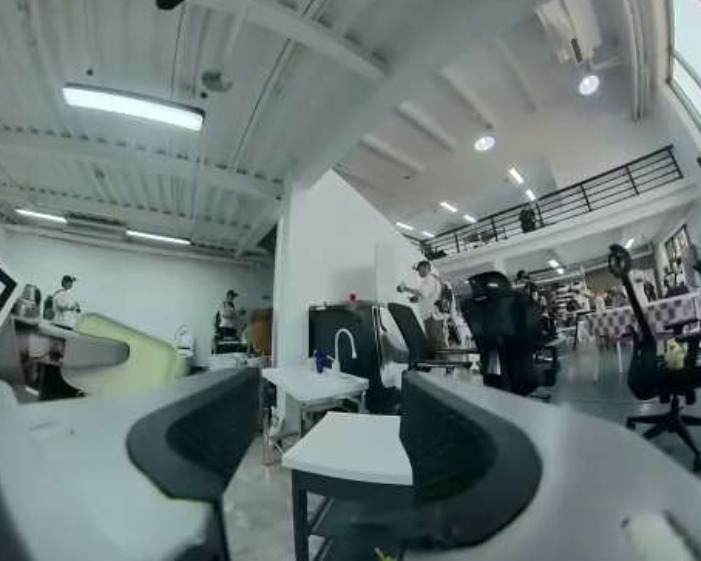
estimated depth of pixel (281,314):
2.16 metres
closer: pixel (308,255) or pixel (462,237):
pixel (308,255)
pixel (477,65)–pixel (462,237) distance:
4.81 metres
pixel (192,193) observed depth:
2.71 metres
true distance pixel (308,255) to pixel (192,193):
2.07 metres
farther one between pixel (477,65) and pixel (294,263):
pixel (477,65)
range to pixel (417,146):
6.33 metres
